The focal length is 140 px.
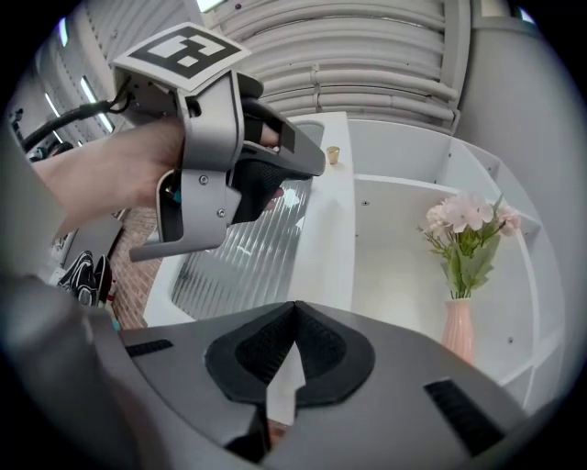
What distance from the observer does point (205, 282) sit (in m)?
0.162

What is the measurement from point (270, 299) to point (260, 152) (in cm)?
14.0

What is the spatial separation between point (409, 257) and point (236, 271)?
1.383 ft

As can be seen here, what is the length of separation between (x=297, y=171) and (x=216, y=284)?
6.55 inches

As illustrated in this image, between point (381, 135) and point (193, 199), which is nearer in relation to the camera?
point (193, 199)

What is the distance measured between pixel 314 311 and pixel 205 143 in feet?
0.381

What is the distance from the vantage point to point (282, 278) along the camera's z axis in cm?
14.2

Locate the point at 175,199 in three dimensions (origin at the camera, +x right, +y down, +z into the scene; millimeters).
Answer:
(-95, -27, 89)

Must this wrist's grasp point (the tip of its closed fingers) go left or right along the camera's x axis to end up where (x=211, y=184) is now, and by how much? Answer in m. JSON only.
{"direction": "left", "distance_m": 0.055}

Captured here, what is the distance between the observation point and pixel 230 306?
0.455ft

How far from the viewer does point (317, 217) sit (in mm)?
165

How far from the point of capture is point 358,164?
0.465m

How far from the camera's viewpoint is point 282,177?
5.67 inches

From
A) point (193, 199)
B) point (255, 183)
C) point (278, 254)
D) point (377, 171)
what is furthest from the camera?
point (377, 171)

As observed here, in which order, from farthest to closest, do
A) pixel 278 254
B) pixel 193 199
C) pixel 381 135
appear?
pixel 381 135
pixel 278 254
pixel 193 199

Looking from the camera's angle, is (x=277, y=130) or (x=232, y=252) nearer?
(x=277, y=130)

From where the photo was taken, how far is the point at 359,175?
21.4 centimetres

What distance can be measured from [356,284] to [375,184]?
0.251 metres

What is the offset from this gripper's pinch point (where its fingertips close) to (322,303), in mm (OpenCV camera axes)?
(32, 10, 9)

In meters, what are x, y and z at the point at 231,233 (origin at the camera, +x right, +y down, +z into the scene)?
(-0.094, 0.001, 0.196)

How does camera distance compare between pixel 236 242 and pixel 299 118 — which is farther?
pixel 299 118

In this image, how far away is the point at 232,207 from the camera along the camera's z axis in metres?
0.107

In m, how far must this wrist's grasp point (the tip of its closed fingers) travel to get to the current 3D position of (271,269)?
0.050

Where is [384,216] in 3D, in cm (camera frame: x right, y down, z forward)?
(18.3, -3.5, 25.3)

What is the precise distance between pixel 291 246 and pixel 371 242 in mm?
276

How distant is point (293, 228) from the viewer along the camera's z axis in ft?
0.565

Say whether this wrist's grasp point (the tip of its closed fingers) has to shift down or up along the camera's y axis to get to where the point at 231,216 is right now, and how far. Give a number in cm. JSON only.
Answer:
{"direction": "up", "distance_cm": 6.7}
